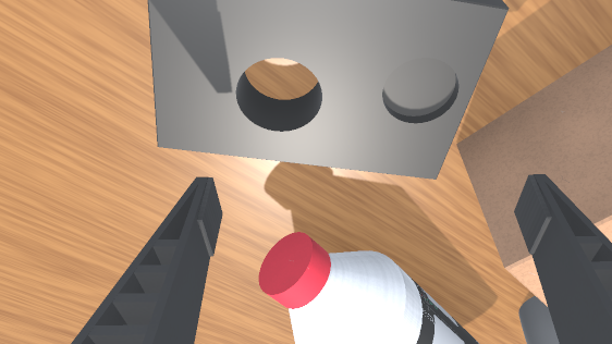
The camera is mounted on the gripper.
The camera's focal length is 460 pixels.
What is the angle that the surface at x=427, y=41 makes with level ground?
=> Approximately 0 deg.
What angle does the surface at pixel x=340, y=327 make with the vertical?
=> Approximately 52 deg.
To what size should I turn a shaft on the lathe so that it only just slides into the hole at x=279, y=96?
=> Approximately 3 centimeters.
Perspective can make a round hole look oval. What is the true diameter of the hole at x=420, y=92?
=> Approximately 3 centimeters.
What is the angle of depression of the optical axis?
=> Approximately 49 deg.
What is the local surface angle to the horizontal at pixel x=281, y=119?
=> Approximately 90 deg.
